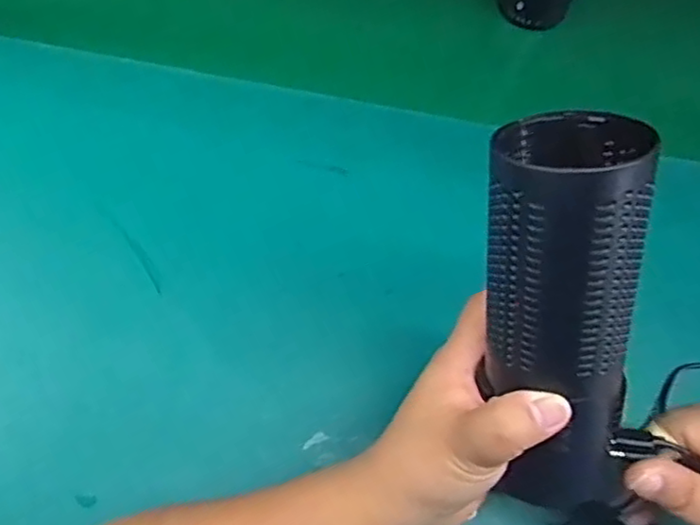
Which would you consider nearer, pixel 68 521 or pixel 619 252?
pixel 619 252

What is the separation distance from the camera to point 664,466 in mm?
286

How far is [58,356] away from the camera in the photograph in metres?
0.40

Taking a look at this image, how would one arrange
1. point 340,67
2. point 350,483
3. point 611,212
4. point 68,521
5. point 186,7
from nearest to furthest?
point 611,212 < point 350,483 < point 68,521 < point 186,7 < point 340,67

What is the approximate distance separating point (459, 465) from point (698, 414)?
11.1cm

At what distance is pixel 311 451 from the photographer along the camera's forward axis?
0.39 m

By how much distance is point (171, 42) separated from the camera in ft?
2.14

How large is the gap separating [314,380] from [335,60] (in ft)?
1.41

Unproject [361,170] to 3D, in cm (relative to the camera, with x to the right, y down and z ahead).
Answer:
(0.7, -6.3, 44.6)

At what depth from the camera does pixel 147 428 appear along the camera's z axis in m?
0.39

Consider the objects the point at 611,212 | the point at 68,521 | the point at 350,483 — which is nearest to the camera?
the point at 611,212

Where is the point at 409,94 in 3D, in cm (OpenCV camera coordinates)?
(6.1, -17.3, 68.4)

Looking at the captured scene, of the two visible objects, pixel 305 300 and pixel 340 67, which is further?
pixel 340 67

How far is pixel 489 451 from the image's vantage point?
0.848 ft

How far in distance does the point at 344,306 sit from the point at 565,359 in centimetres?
19.2

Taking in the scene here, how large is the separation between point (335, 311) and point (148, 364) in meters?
0.12

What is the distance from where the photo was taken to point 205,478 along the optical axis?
38.0 cm

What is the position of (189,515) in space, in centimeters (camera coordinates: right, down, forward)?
(-8.0, 12.6, 31.5)

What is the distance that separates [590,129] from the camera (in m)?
0.25

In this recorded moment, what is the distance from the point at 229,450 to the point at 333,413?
68 mm

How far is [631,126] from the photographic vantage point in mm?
244

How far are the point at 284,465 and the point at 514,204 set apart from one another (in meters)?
0.23

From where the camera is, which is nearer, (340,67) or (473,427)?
(473,427)
